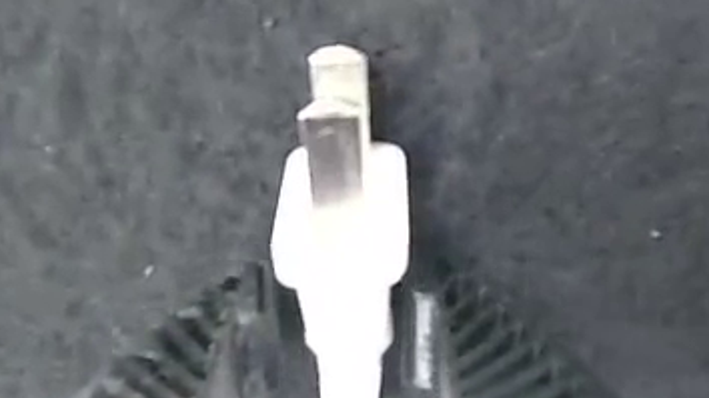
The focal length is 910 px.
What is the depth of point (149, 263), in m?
0.116
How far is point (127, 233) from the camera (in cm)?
11.5
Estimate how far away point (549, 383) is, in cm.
9.9
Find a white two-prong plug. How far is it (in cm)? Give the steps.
Location: (335, 223)
Edge pixels: (270, 242), (406, 254)
Size in pixels = √((406 − 270)² + (254 − 242)²) = 137 px
True size ≈ 1.6 cm
Depth = focal length × true size / size in pixels = 910 × 1.6 / 137 = 10.6 cm
